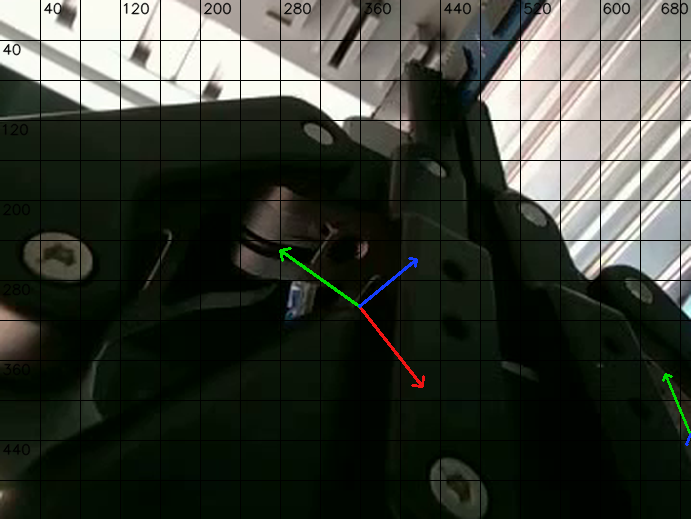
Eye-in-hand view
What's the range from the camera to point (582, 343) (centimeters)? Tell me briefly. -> About 10 cm from the camera.
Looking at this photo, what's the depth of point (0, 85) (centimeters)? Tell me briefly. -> 127 cm from the camera.
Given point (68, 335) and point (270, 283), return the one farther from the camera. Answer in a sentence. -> Point (270, 283) is deeper.
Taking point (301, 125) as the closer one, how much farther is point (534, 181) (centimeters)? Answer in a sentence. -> The gap is 29 cm.
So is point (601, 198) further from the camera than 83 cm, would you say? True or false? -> False
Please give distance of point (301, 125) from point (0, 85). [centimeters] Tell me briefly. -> Straight line: 131 cm.
